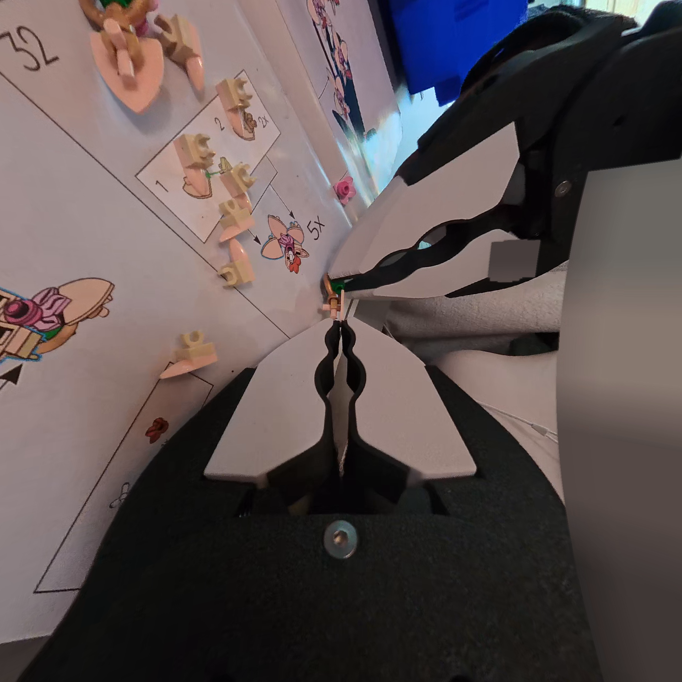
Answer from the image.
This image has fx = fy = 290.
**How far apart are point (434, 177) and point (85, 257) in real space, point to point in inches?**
4 in

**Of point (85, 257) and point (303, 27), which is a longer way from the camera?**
point (303, 27)

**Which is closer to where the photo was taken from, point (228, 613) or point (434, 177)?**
point (228, 613)

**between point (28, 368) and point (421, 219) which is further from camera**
point (421, 219)

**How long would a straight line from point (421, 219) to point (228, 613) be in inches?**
5 in

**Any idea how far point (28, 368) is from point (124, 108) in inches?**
3 in

